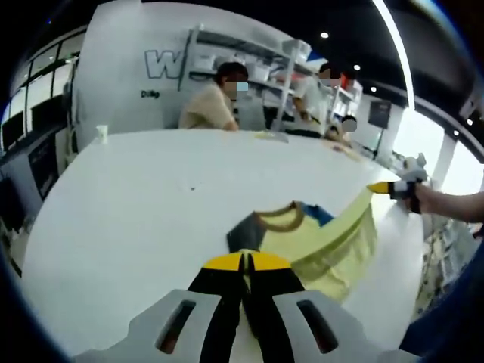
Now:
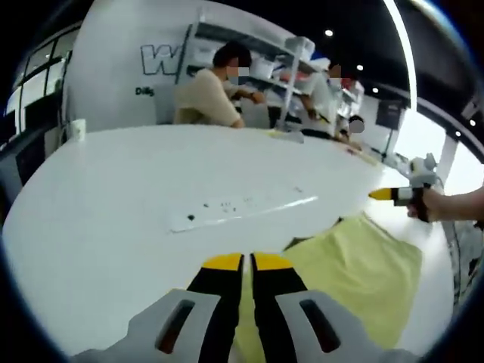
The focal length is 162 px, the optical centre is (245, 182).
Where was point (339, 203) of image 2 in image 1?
[296, 187]
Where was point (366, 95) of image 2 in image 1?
[365, 94]
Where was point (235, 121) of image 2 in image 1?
[228, 123]
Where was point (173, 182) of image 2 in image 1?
[182, 172]
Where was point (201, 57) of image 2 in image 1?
[202, 63]
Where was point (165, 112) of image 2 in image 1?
[171, 116]
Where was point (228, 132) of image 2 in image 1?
[222, 136]
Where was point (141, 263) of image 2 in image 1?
[165, 210]
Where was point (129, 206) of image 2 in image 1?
[156, 184]
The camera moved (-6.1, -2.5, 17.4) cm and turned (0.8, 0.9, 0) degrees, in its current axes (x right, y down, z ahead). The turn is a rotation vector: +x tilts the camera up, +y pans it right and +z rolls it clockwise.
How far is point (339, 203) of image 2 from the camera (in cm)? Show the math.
In image 1: (296, 187)
Lens distortion: too large to triangulate
Estimated depth ~ 32.9 cm
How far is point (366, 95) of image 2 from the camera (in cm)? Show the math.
In image 1: (365, 94)
Lens distortion: too large to triangulate
Estimated depth ~ 350.5 cm
